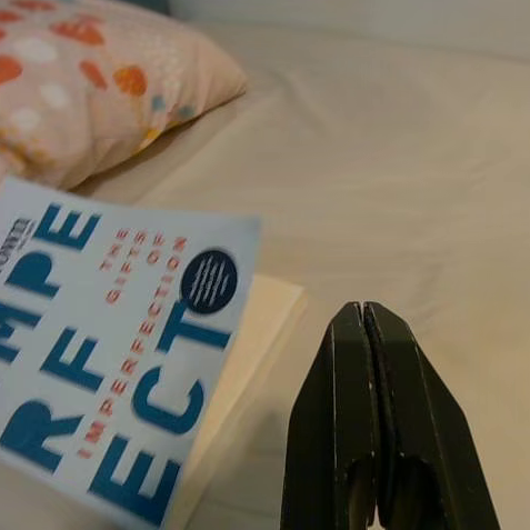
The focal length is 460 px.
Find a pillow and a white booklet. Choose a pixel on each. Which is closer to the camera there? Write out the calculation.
Pillow: at (79, 79), depth ≈ 38.0 cm
White booklet: at (107, 308), depth ≈ 23.8 cm
Comparison: 23.8 < 38.0
Answer: white booklet
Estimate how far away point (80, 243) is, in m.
0.27
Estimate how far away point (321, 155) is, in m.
0.46
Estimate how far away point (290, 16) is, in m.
0.86
